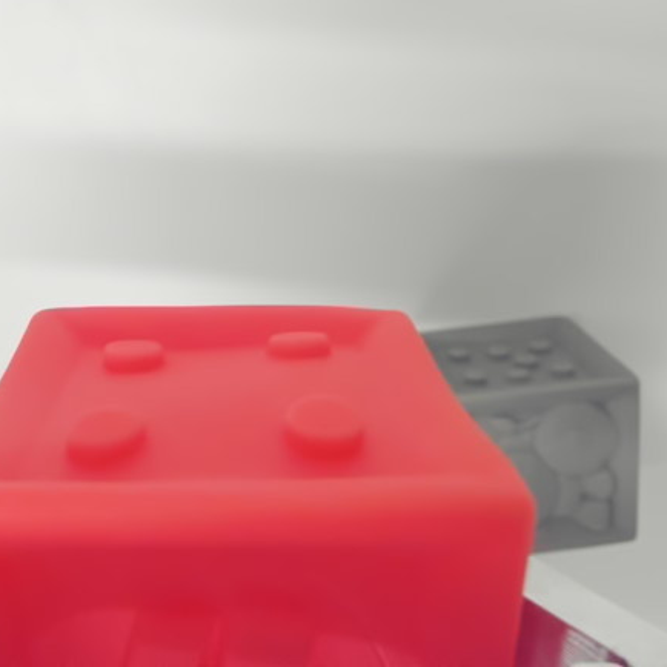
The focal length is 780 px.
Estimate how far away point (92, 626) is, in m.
0.072
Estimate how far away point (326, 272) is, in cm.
26.4
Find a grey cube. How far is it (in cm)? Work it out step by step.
Location: (541, 386)
Opposite edges: (512, 322), (626, 540)
Size in the image = sqrt((626 - 512)^2 + (540 - 322)^2) = 246 px
Physical size: about 7.5 cm
Depth = focal length * physical size / size in the image = 780 * 7.5 / 246 = 23.8 cm
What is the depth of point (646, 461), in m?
0.283
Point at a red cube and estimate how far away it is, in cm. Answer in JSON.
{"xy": [245, 486], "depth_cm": 6.9}
